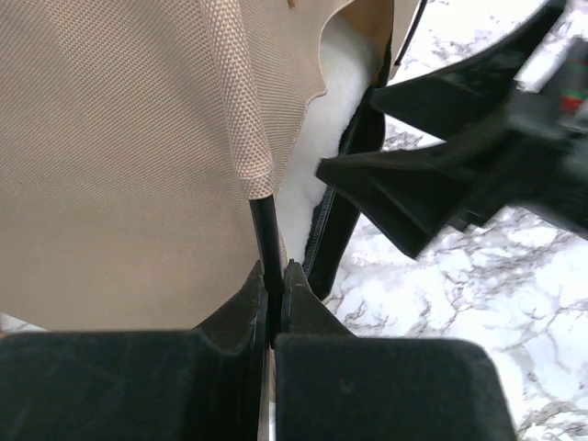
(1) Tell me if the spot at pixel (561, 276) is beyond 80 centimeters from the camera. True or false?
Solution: False
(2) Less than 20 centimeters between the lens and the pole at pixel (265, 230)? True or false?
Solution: True
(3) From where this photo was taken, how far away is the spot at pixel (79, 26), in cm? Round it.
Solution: ~10 centimeters
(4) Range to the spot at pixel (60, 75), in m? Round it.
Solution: ~0.11 meters
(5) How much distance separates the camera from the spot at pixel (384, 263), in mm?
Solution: ~408 millimeters
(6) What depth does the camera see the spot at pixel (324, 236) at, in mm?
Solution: ~323 millimeters
